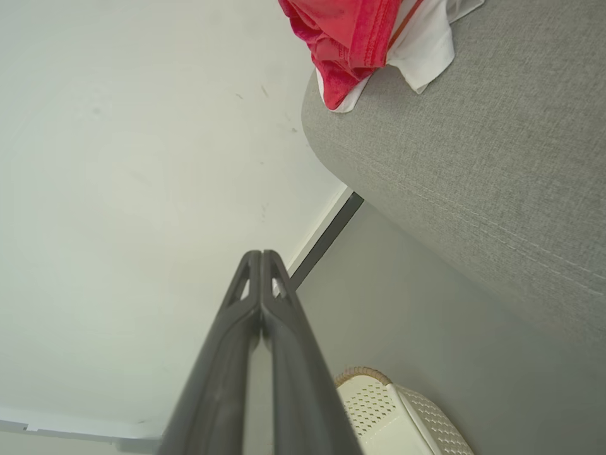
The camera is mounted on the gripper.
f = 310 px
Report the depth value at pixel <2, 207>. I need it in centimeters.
53.0
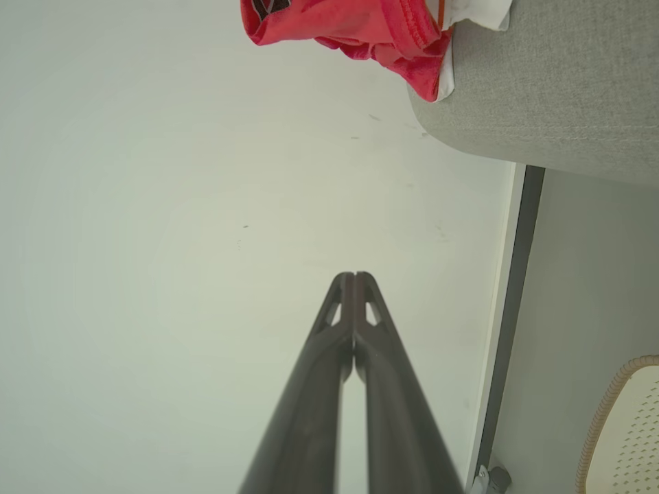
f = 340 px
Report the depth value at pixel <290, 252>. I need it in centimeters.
67.4
